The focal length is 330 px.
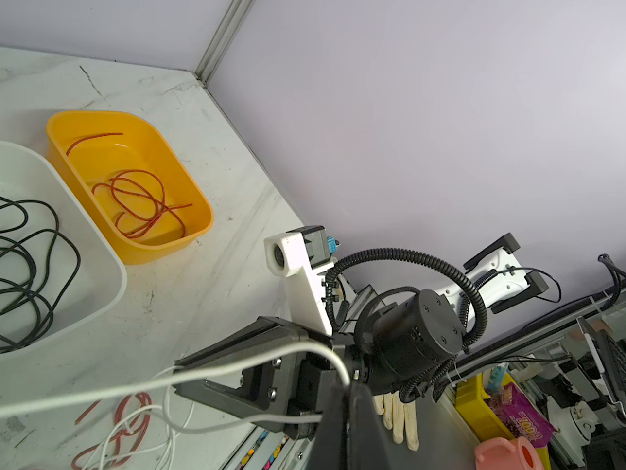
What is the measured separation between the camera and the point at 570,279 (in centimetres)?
63.0

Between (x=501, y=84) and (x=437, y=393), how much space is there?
68.2 centimetres

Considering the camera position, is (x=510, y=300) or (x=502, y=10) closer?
(x=510, y=300)

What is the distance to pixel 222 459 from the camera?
0.467 metres

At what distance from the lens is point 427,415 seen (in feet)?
2.475

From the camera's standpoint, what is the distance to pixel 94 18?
0.668m

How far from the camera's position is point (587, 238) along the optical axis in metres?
0.593

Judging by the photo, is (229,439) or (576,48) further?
(576,48)

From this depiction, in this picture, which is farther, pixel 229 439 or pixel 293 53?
pixel 293 53

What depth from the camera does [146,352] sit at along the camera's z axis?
481 mm

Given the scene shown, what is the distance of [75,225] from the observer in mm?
468

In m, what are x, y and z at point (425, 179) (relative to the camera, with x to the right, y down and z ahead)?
(0.263, -0.122, 0.729)

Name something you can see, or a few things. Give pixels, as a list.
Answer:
- white cable [247,361]

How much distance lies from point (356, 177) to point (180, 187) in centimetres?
40.3

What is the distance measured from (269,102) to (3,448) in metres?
0.764

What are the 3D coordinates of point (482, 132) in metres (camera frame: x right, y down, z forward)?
(0.355, -0.201, 0.638)

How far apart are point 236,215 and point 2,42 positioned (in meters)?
0.467

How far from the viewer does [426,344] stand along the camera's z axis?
26.4cm
